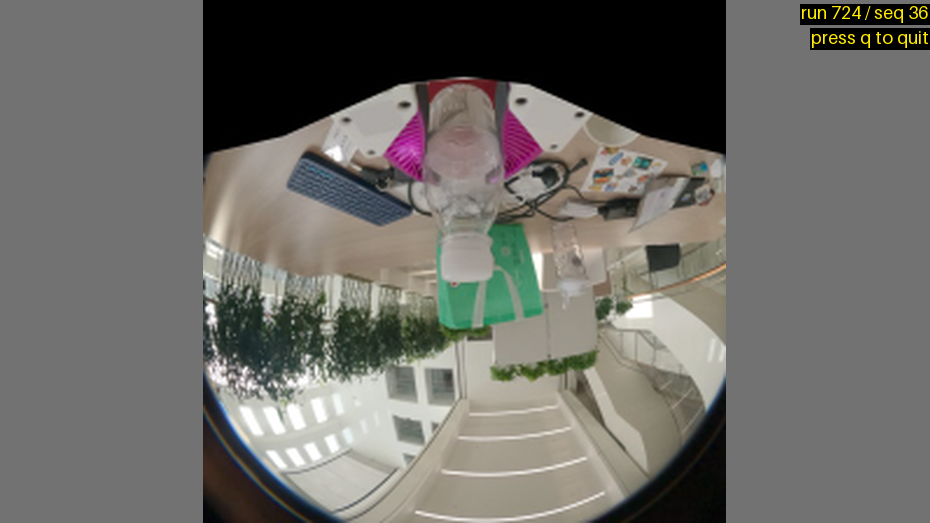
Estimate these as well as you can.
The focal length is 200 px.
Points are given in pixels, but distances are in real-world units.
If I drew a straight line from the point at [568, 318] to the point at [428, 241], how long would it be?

approximately 2571 mm

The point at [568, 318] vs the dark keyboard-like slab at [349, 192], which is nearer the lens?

the dark keyboard-like slab at [349, 192]

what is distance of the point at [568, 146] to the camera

approximately 249 mm

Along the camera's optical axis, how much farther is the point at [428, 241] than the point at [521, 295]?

approximately 149 mm

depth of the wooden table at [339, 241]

approximately 567 mm

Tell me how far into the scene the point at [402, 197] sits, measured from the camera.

approximately 381 mm

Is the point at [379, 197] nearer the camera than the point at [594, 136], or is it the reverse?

the point at [594, 136]

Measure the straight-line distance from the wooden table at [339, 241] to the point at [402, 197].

approximately 339 mm

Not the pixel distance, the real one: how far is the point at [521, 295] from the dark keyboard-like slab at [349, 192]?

approximately 445 mm

